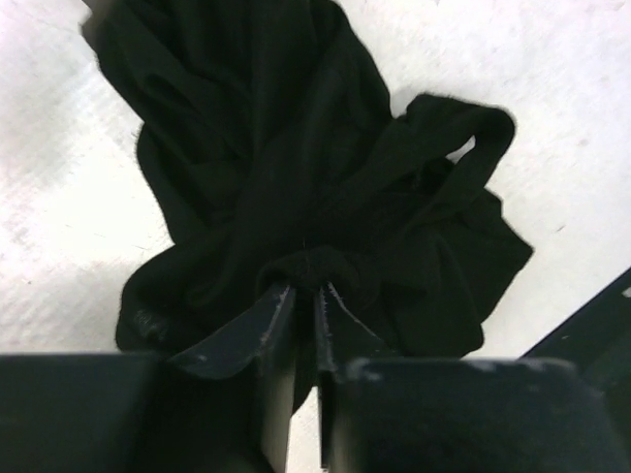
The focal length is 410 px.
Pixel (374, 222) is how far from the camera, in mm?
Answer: Maybe 214 millimeters.
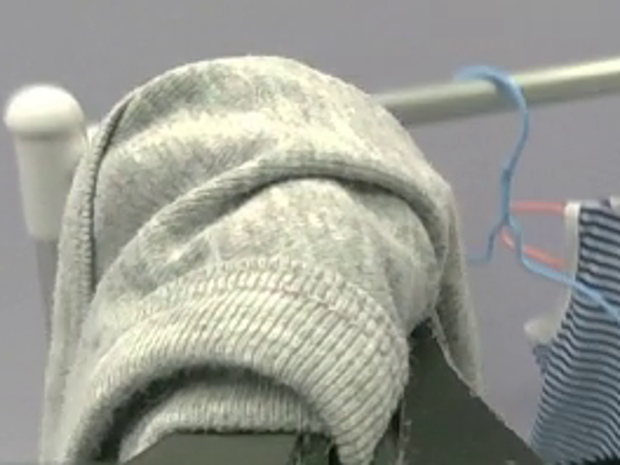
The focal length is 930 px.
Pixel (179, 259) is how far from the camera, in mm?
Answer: Maybe 111 millimeters.
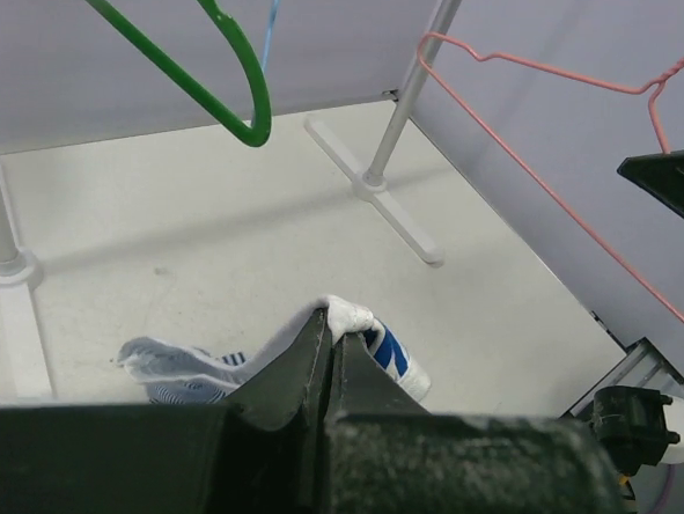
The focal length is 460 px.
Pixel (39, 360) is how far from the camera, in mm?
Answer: Maybe 473 millimeters.
